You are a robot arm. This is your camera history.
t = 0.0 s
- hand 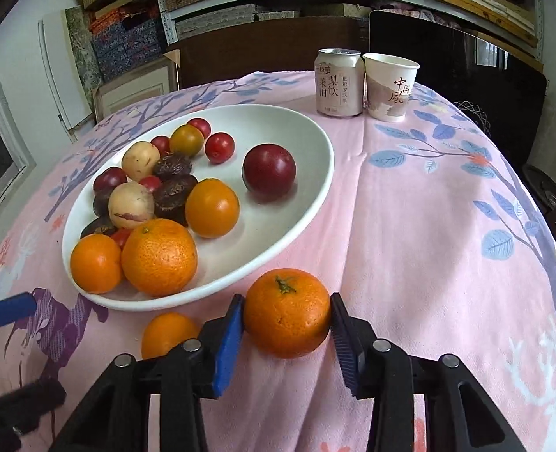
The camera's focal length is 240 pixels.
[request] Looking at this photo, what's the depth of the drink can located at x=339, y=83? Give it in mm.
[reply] The drink can located at x=339, y=83 is at a depth of 248 mm.
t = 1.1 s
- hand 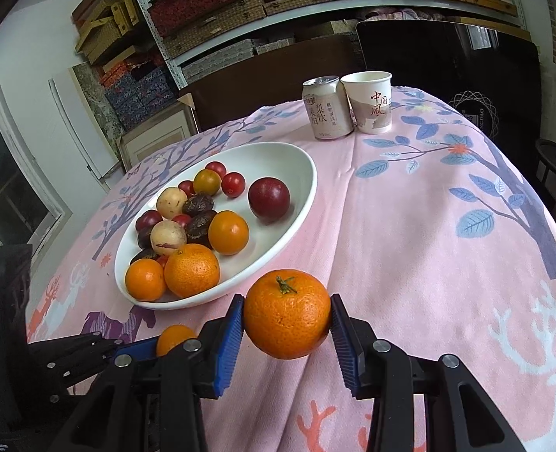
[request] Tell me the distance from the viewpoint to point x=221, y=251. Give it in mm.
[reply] Measured from the camera, point x=221, y=251 is 206 mm away.
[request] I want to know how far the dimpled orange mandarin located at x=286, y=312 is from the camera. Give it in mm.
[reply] By my estimate, the dimpled orange mandarin located at x=286, y=312 is 98 mm from the camera.
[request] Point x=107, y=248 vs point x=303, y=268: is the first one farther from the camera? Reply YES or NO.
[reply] YES
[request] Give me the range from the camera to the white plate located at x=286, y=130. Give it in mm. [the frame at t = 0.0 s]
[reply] The photo places the white plate located at x=286, y=130 at a depth of 228 mm.
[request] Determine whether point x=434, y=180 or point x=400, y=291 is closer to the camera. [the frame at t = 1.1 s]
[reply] Comparing point x=434, y=180 with point x=400, y=291, the nearer to the camera is point x=400, y=291.
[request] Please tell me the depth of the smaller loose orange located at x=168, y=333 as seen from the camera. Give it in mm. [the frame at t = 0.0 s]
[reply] The photo places the smaller loose orange located at x=168, y=333 at a depth of 102 mm.
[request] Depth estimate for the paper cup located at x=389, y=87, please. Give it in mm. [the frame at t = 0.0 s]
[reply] The depth at the paper cup located at x=389, y=87 is 228 mm.
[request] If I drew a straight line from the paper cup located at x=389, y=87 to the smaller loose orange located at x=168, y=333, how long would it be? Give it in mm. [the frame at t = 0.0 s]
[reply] In the real scene, the paper cup located at x=389, y=87 and the smaller loose orange located at x=168, y=333 are separated by 313 mm, point to point.
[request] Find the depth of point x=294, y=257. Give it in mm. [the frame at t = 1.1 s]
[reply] From the lens, point x=294, y=257 is about 202 mm away.
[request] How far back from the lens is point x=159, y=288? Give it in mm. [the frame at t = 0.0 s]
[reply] Seen from the camera, point x=159, y=288 lies at a depth of 116 mm.
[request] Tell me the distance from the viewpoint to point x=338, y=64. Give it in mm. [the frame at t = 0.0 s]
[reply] Relative to the camera, point x=338, y=64 sits at a depth of 231 mm.
